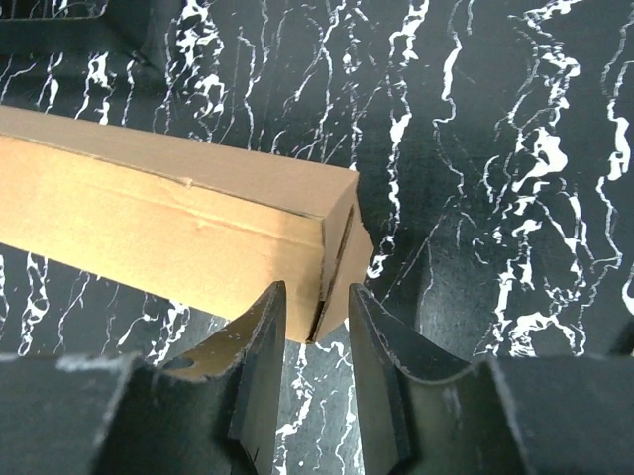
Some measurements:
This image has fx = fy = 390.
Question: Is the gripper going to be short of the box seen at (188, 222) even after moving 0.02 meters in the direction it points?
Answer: yes

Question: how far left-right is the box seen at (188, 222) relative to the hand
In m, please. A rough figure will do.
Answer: Lining my fingers up with the box seen at (188, 222) takes a sideways move of 0.06 meters left.

